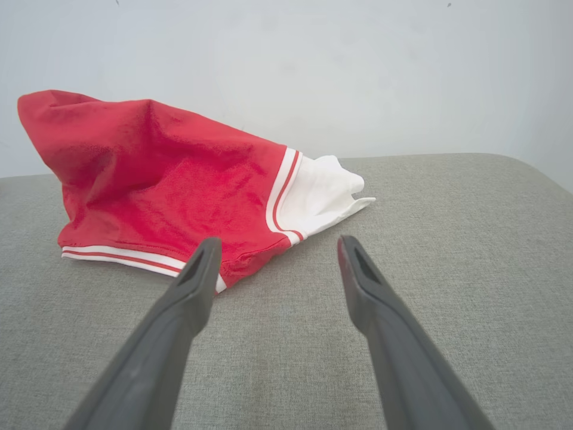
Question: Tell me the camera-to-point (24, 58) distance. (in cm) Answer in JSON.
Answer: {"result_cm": 58.0}

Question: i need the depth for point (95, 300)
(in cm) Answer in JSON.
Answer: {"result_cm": 24.8}

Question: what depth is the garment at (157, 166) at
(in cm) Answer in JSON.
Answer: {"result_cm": 26.2}

